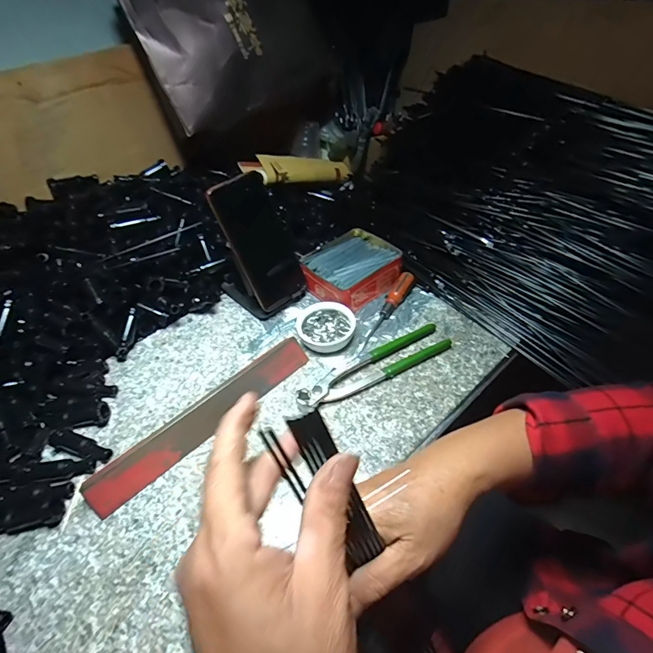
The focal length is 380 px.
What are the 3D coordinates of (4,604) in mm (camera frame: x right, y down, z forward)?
(-265, 229, 315)

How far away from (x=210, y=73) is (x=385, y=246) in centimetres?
35.0

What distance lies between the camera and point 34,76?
1.656ft

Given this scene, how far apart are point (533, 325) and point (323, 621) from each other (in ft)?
1.458

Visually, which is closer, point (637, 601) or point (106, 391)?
point (637, 601)

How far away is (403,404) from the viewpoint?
0.424m

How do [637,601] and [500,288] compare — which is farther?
[500,288]

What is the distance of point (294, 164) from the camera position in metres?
0.683

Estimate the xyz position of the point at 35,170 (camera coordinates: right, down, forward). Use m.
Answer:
(-0.419, -0.225, 0.552)

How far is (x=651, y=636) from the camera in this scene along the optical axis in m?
0.205

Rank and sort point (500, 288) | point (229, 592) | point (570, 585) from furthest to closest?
point (500, 288), point (570, 585), point (229, 592)

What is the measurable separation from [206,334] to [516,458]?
0.398 m

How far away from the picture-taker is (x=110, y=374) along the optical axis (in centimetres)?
48.3

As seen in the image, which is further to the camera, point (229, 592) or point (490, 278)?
point (490, 278)

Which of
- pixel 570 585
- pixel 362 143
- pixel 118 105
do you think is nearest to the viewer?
pixel 570 585

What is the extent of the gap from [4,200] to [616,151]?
2.741ft

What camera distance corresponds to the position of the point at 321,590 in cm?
14.6

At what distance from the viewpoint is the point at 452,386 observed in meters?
0.437

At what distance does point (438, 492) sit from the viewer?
0.256 metres

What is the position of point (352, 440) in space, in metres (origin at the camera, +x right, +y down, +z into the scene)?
(0.027, 0.119, 0.398)

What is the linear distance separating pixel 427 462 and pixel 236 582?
0.178 m

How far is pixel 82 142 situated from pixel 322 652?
70.4cm

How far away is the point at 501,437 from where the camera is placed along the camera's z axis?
0.288 m
